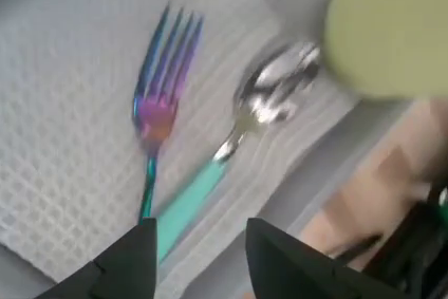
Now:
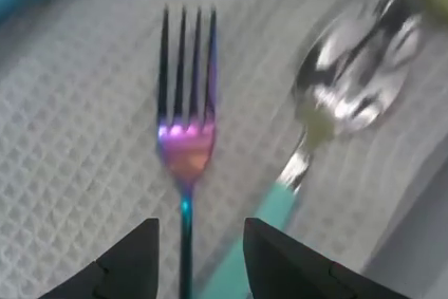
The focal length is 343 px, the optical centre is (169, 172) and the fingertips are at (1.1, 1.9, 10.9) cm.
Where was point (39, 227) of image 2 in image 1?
[22, 167]
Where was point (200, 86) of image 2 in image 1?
[173, 74]
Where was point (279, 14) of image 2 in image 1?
[238, 32]
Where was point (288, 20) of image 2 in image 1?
[243, 39]
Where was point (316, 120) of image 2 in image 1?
[245, 119]
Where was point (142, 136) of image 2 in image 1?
[123, 103]
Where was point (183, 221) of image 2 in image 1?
[145, 176]
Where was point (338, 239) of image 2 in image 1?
[243, 202]
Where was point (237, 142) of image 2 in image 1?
[191, 123]
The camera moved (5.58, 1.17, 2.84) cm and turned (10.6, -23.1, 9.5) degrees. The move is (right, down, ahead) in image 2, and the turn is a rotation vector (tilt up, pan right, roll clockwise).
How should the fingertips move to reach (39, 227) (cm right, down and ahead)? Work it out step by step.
In image 1: (22, 167)
Lens distortion: small
Without the rotation = (22, 167) rotated by (-10.6, 23.1, -9.5) degrees = (173, 241)
Parallax in x = 173 - 39 = 134 px
Pixels from centre = 173 - 169 = 4 px
Depth = (focal length · move right - pixels from centre · move ahead) / parallax = (343 · 5.58 - 4 · 2.84) / 134 = (1913.94 - 11.36) / 134 = 1902.58 / 134 = 14.2 cm
Right of the camera = (x - centre x) · depth / focal length = (39 - 169) · 14.2 / 343 = -5.4 cm
Down from the camera = (y - centre y) · depth / focal length = (227 - 172) · 14.2 / 343 = 2.3 cm
From the fingertips = (right, down, depth) - fingertips = (-5.4, 2.3, 14.2) - (1.1, 1.9, 10.9) = (-6.5, 0.4, 3.3) cm
If I closed now, would that point be between the fingertips? no
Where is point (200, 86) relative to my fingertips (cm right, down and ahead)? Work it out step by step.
In image 1: (173, 74)
Lens distortion: small
Without the rotation = (173, 74) rotated by (-10.6, 23.1, -9.5) degrees = (304, 124)
Parallax in x = 304 - 200 = 104 px
Pixels from centre = 304 - 169 = 135 px
Depth = (focal length · move right - pixels from centre · move ahead) / parallax = (343 · 5.58 - 135 · 2.84) / 104 = (1913.94 - 383.4) / 104 = 1530.54 / 104 = 14.7 cm
Right of the camera = (x - centre x) · depth / focal length = (200 - 169) · 14.7 / 343 = 1.3 cm
Down from the camera = (y - centre y) · depth / focal length = (86 - 172) · 14.7 / 343 = -3.7 cm
From the fingertips = (right, down, depth) - fingertips = (1.3, -3.7, 14.7) - (1.1, 1.9, 10.9) = (0.2, -5.6, 3.8) cm
If I closed now, would that point be between the fingertips? no
